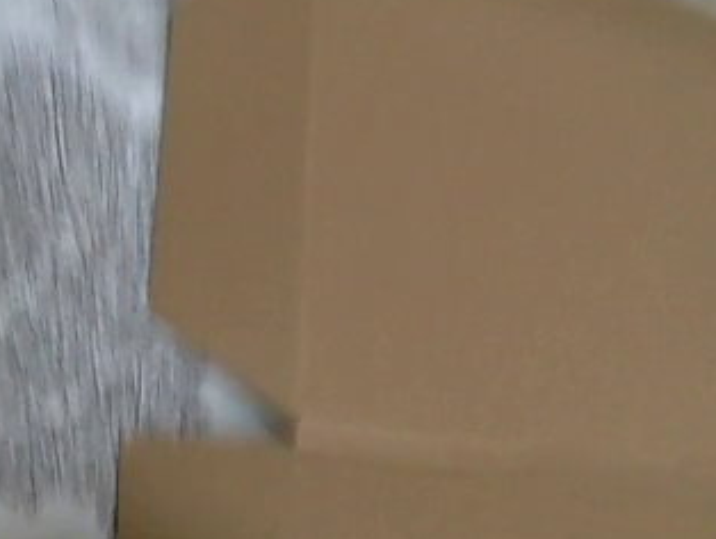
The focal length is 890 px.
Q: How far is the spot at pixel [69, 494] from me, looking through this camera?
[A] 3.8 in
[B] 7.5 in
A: B
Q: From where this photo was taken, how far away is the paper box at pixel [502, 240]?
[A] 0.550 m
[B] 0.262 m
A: B
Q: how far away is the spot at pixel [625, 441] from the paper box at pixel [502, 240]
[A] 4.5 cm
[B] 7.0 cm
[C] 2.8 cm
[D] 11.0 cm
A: B
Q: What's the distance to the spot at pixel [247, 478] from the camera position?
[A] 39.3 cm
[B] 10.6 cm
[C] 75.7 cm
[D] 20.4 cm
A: D
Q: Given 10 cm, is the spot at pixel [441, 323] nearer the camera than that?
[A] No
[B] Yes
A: A
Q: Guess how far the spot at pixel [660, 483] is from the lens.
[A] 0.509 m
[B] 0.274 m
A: B
